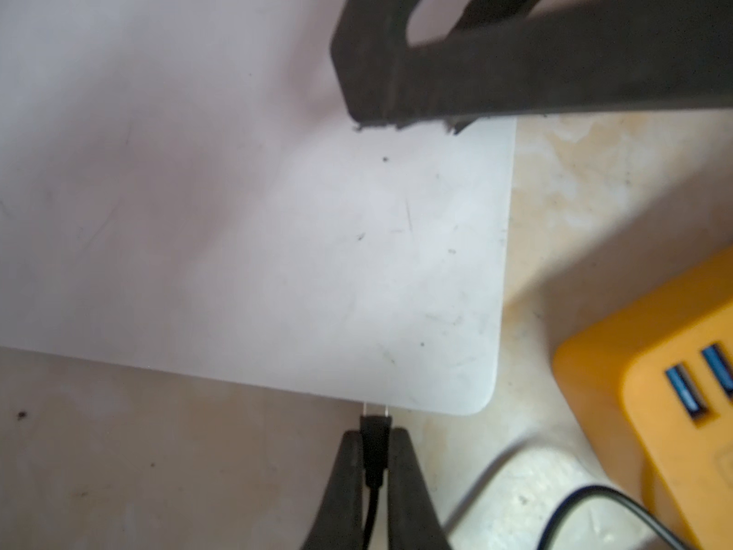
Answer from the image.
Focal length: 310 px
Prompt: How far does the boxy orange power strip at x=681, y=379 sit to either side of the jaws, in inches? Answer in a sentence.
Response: The lateral offset of the boxy orange power strip at x=681, y=379 from the gripper fingertips is 2.8 in to the right.

